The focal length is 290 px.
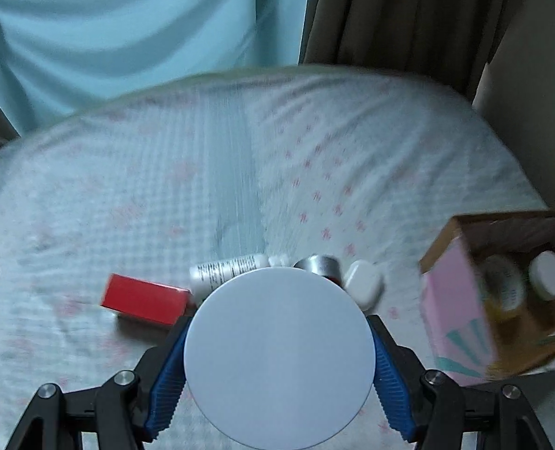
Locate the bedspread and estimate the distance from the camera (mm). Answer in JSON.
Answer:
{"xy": [137, 190], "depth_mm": 400}

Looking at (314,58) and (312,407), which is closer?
(312,407)

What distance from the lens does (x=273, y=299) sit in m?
0.095

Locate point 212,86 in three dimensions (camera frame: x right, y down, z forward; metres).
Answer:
(-0.139, -0.300, 0.556)

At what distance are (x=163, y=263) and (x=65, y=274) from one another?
160 millimetres

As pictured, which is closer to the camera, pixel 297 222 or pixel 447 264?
pixel 447 264

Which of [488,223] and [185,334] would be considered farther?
[488,223]

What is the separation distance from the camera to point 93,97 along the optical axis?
2.482 feet

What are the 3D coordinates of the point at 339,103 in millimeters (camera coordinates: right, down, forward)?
(120, -239, 518)

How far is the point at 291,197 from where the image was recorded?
0.386m

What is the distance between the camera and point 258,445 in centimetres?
7.1

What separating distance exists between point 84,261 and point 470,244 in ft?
1.637

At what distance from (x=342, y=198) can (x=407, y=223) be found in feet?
0.313

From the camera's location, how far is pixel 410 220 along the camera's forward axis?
0.362 m

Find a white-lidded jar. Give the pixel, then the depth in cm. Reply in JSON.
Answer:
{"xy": [279, 357], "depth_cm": 8.5}

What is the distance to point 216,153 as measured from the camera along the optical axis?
0.438 metres

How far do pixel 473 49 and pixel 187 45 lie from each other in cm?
85.1

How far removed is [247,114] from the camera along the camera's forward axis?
49.8 cm

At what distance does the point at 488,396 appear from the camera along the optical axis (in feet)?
0.187
